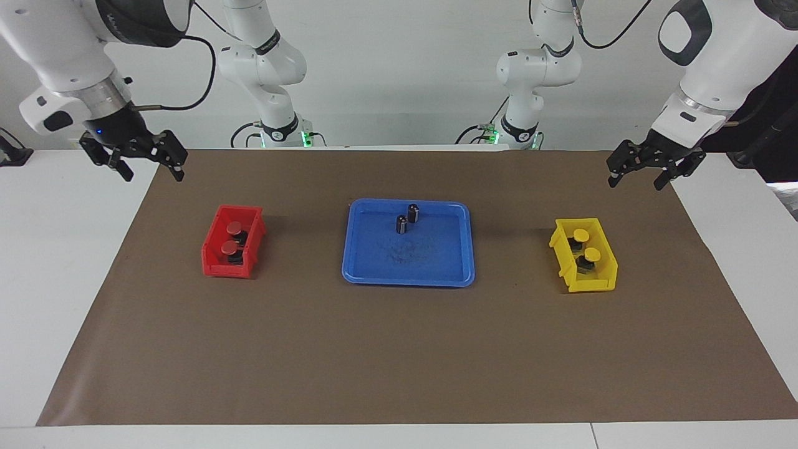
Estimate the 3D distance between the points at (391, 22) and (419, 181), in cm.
77.6
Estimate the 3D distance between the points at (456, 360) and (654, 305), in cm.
52.1
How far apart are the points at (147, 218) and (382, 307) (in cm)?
70.8
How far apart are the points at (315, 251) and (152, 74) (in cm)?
129.6
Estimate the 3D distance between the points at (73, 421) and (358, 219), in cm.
74.1
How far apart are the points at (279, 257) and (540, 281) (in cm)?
67.7
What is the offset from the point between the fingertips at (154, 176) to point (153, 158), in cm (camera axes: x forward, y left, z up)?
-6.4, -3.9, 2.3
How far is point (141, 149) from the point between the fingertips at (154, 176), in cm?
8.8
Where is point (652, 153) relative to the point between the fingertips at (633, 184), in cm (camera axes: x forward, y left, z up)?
-8.2, 1.8, 4.6
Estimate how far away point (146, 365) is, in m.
0.84
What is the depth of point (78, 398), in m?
0.79
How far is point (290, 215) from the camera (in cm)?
108.2
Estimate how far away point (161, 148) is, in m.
0.63
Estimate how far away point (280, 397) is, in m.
0.81
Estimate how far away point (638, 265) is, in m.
1.01
